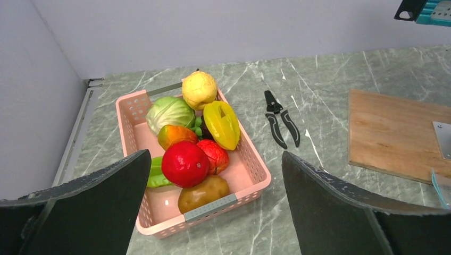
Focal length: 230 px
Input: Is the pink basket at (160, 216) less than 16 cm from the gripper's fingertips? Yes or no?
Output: No
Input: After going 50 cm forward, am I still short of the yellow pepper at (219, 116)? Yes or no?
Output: No
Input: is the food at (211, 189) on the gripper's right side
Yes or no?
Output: No
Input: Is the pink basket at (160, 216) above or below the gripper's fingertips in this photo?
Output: Below
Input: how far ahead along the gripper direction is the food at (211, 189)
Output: 7.9 cm
